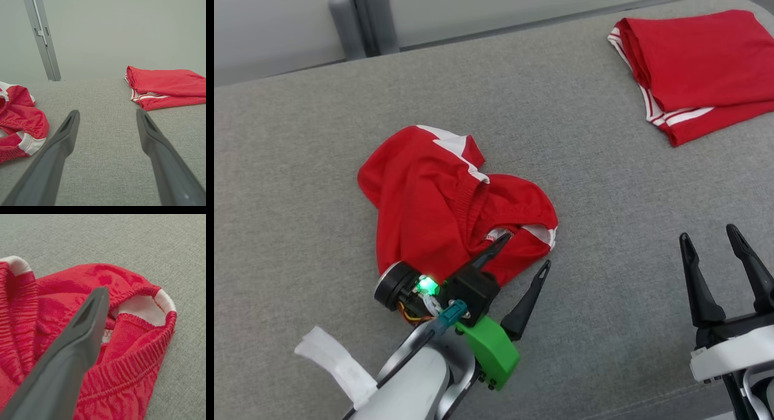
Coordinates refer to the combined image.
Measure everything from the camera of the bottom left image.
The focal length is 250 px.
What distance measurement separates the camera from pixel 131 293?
0.171m

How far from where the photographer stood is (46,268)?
10.13 inches

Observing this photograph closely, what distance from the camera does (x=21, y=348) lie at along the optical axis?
14.7 cm

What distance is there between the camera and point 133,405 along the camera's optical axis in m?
0.143

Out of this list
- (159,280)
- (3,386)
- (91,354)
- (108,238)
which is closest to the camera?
(91,354)

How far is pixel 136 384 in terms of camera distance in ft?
0.486

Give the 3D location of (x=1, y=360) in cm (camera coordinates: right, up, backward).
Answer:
(-5.0, -2.1, -13.8)

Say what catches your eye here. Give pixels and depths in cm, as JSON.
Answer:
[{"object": "elastic waistband", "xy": [128, 366], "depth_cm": 14.8}]

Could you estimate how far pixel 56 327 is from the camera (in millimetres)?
166

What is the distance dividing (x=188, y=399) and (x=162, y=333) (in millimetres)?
47

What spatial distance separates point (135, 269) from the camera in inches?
9.41

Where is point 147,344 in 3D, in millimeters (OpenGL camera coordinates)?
(28, -17, -152)

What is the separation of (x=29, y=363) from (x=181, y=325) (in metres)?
0.113

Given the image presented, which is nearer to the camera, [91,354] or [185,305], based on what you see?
[91,354]

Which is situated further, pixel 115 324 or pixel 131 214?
pixel 131 214

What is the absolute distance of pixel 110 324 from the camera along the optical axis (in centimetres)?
16.7

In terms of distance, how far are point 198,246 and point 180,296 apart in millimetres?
83

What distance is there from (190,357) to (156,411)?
4.5 cm
